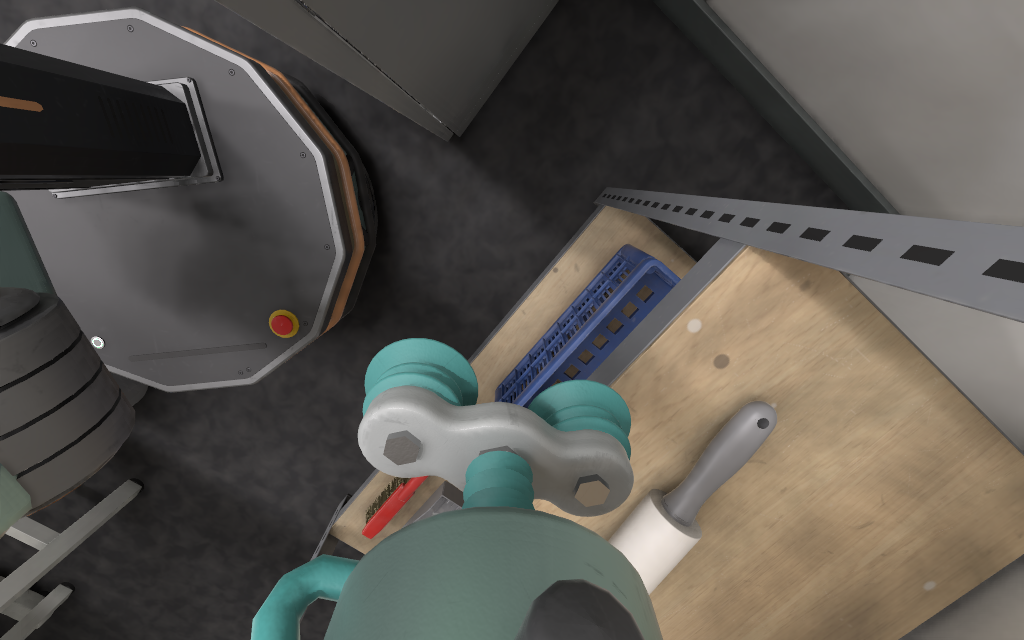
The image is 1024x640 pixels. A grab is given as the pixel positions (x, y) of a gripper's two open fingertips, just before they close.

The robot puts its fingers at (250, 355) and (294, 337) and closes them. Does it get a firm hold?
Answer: No

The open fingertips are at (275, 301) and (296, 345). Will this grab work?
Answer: Yes

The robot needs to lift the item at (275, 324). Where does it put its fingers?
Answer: [[271, 309], [295, 338]]

